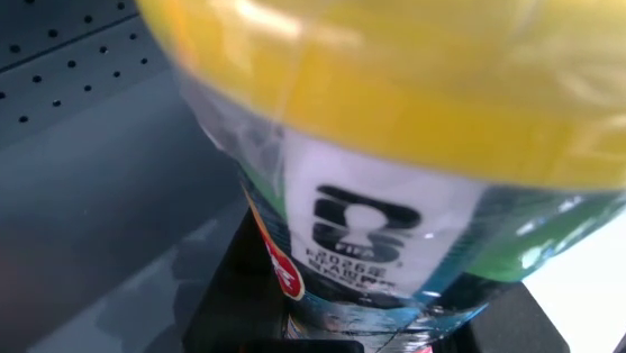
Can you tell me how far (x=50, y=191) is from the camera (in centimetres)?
25.7

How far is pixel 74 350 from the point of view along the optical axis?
208mm

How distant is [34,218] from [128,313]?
0.096 meters

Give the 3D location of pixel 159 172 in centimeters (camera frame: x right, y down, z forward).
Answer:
(-11.3, -0.3, 27.3)

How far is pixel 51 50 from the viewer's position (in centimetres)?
26.1

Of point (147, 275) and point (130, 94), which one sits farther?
point (130, 94)

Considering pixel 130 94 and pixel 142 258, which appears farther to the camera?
pixel 130 94

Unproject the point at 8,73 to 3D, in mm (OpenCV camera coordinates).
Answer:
(-204, -69, 251)

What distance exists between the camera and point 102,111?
29.8 cm

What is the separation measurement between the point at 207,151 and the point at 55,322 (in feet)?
0.476

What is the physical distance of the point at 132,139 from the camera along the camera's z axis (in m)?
0.286

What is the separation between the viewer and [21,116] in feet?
0.886

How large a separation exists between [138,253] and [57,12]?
17.0 centimetres

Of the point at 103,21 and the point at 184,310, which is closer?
the point at 184,310

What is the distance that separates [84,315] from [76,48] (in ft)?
0.611

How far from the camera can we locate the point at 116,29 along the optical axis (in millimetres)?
283

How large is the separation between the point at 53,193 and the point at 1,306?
76 mm

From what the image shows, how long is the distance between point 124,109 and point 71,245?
0.385 feet

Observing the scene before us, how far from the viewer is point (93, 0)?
261 millimetres

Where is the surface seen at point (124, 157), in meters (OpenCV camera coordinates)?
(-0.141, -0.014, 0.277)

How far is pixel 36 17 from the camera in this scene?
24.4 cm
